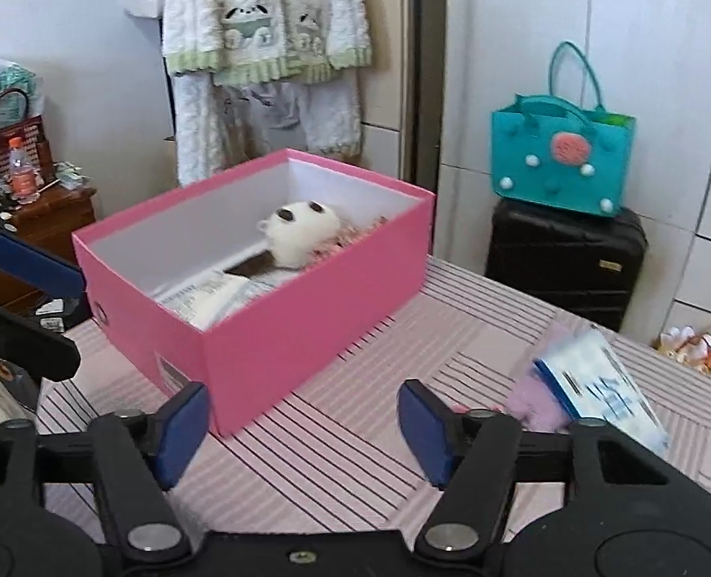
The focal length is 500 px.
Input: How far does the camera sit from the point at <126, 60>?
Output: 1.432m
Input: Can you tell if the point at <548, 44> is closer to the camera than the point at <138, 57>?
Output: yes
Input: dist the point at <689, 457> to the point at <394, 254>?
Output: 0.328m
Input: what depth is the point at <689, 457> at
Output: 0.343m
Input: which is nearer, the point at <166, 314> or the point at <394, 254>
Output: the point at <166, 314>
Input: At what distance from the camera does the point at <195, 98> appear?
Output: 1.093m
